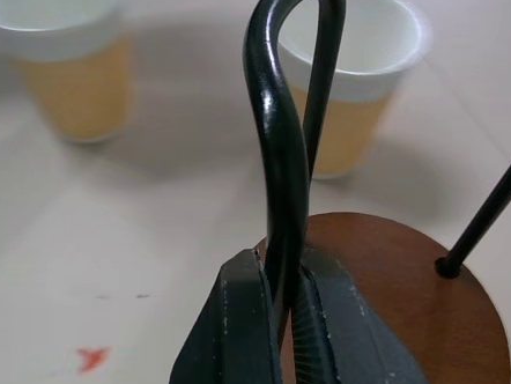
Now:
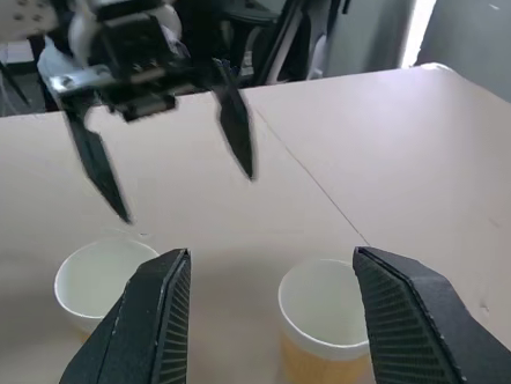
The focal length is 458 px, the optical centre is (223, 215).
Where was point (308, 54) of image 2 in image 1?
out of view
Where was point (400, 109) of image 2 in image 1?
out of view
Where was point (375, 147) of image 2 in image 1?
out of view
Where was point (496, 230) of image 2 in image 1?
out of view
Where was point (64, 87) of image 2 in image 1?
out of view
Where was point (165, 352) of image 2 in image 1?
on the gripper
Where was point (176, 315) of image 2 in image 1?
on the gripper
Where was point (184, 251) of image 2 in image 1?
on the gripper
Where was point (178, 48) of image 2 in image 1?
out of view
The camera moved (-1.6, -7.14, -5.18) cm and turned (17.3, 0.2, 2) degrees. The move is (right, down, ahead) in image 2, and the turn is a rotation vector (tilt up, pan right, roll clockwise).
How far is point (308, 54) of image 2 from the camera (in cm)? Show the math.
Same point in image 1: out of view, so can't triangulate
Depth by eye ≈ 96.1 cm
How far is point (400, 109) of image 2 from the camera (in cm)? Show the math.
Same point in image 1: out of view, so can't triangulate
Depth by eye ≈ 68.6 cm
